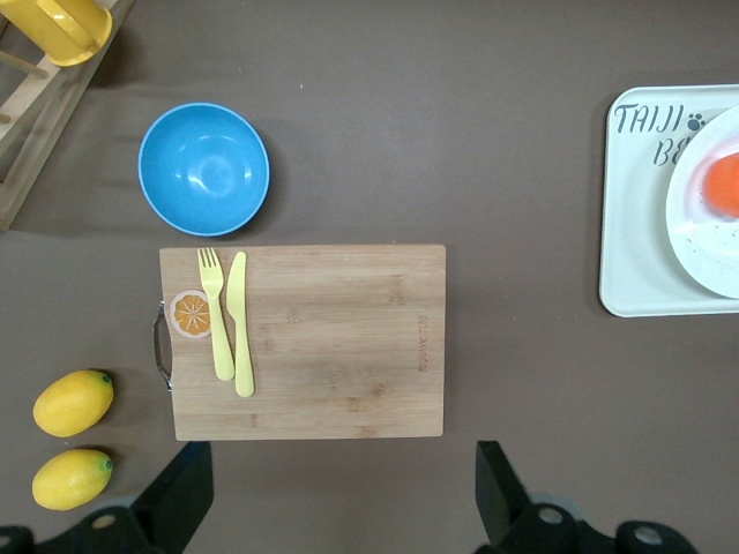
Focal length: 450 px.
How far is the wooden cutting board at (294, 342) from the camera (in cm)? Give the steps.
True size ≈ 32.1 cm
Opposite edges: (172, 344), (443, 340)
Size in pixels = sqrt((443 - 172)^2 + (344 - 340)^2) = 271 px
Distance from the camera = focal length * true size / size in pixels = 450 * 32.1 / 271 = 53.3 cm
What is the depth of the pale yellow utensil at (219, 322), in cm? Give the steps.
True size ≈ 15.5 cm
Opposite edges: (207, 248), (228, 378)
Size in pixels = sqrt((228 - 207)^2 + (378 - 248)^2) = 132 px
Distance from the camera = focal length * true size / size in pixels = 450 * 15.5 / 132 = 52.8 cm
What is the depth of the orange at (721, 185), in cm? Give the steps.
True size ≈ 5.9 cm
Opposite edges: (721, 158), (721, 210)
Size in pixels = 210 - 158 = 52 px
Distance from the camera = focal length * true size / size in pixels = 450 * 5.9 / 52 = 51.1 cm
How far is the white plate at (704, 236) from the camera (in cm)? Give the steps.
True size ≈ 18.0 cm
Opposite edges: (702, 129), (702, 284)
Size in pixels = 284 - 129 = 155 px
Distance from the camera = focal length * true size / size in pixels = 450 * 18.0 / 155 = 52.3 cm
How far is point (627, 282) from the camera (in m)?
0.54
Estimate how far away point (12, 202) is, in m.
0.50
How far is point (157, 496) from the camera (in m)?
0.12
